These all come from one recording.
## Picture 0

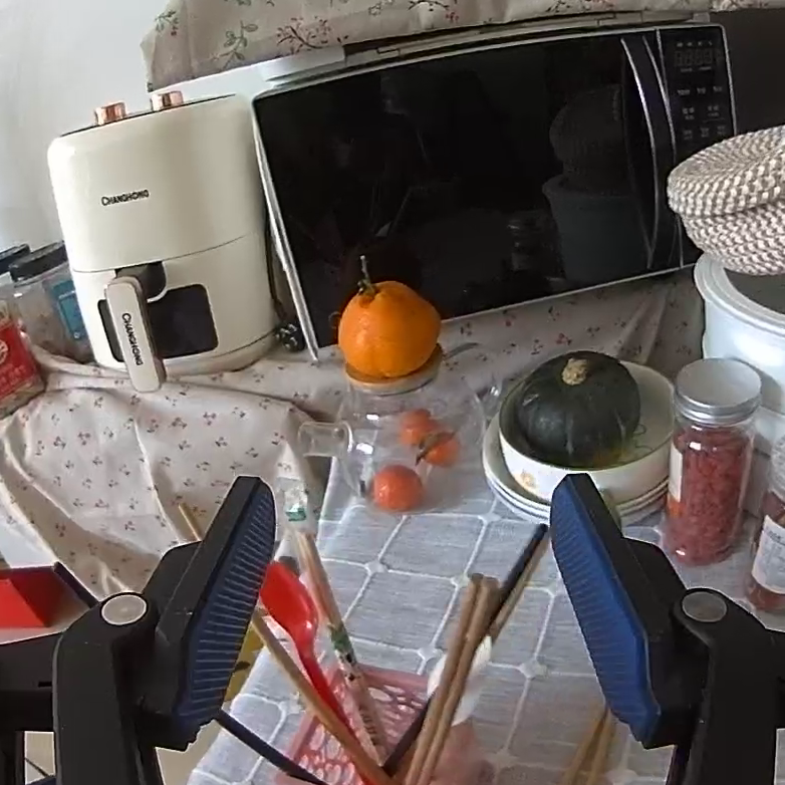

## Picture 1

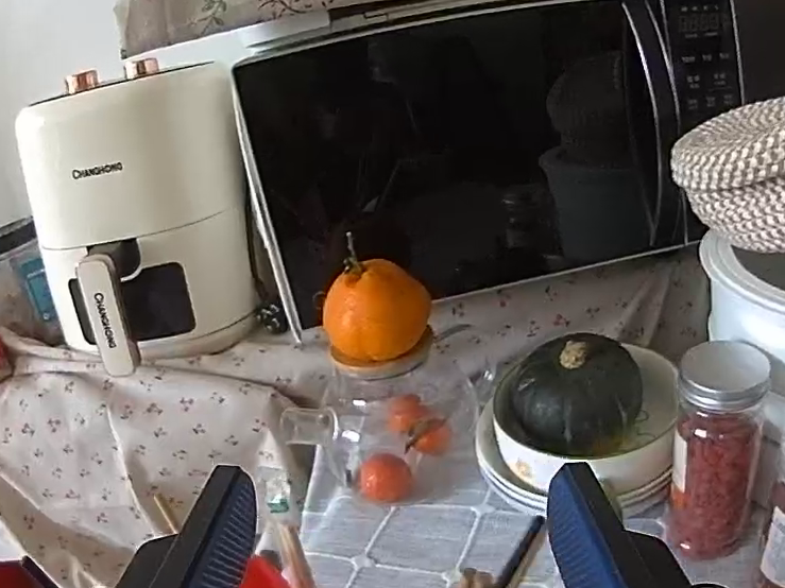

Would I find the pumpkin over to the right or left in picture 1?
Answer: right
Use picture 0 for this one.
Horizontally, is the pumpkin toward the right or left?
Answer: right
